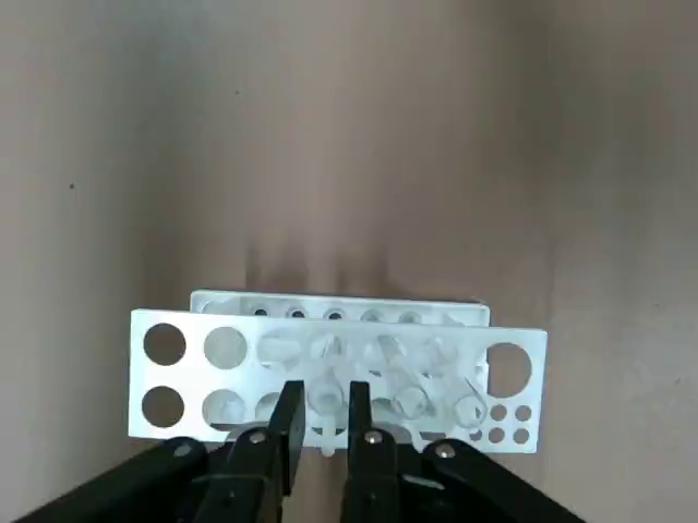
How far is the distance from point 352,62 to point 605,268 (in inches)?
9.71

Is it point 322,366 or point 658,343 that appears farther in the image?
point 658,343

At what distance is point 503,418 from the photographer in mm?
229

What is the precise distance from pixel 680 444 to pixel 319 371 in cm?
31.1

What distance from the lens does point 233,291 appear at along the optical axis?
1.042ft

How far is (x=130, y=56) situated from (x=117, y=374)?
0.777 ft

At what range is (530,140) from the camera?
0.32 m

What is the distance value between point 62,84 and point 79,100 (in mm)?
16

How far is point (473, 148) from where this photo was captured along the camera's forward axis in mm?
315

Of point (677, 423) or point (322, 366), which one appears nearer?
point (322, 366)

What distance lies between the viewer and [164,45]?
0.30 metres

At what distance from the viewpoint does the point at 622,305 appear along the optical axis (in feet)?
1.07

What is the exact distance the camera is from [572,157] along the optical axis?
316 mm

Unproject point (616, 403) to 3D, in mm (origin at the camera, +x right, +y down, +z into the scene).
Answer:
(209, 107, 330)

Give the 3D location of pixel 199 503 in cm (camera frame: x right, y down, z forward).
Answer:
(-2.8, 4.4, 7.9)

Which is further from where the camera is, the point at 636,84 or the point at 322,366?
the point at 636,84

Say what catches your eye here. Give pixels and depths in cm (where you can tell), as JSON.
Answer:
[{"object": "test tubes", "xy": [409, 403], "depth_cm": 22.6}, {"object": "white rack", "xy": [328, 371], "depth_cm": 22.5}, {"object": "clear tube", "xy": [326, 414]}]

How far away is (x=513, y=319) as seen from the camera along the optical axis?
12.77 inches
